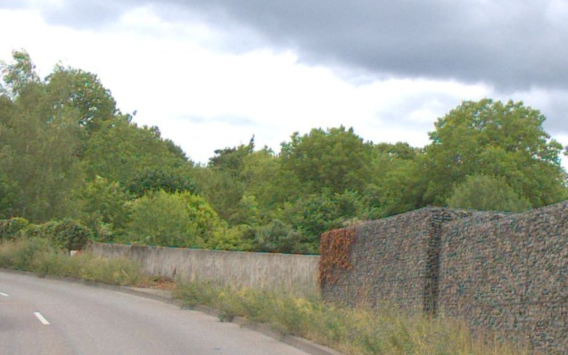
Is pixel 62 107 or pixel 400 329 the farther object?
pixel 62 107

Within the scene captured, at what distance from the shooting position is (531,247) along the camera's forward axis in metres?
12.5

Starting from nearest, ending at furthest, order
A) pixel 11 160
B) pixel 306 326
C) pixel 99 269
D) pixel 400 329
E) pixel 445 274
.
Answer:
pixel 400 329 → pixel 445 274 → pixel 306 326 → pixel 99 269 → pixel 11 160

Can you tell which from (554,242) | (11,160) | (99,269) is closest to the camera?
(554,242)

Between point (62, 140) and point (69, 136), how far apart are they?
2.29 ft

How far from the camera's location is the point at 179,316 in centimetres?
2369

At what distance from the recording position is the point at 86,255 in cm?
3977

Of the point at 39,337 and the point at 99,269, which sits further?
the point at 99,269

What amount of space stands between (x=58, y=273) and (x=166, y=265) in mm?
6912

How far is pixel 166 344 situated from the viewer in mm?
17303

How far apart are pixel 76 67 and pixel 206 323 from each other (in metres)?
42.5

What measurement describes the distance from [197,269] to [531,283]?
20.5 m

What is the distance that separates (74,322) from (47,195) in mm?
39600

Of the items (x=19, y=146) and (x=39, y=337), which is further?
(x=19, y=146)

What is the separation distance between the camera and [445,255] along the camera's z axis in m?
16.3

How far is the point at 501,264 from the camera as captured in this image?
44.4 ft

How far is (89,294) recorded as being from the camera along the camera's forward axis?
102ft

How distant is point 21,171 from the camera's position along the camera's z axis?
6257cm

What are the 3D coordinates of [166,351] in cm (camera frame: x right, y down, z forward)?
(-175, 246, 1604)

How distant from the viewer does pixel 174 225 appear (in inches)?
2573

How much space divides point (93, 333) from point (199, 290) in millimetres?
6961

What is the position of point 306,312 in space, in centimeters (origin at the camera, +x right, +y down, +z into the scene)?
(40, 227, 1910)

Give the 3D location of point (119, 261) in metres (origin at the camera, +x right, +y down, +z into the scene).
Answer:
(-5.25, 2.59, 34.81)
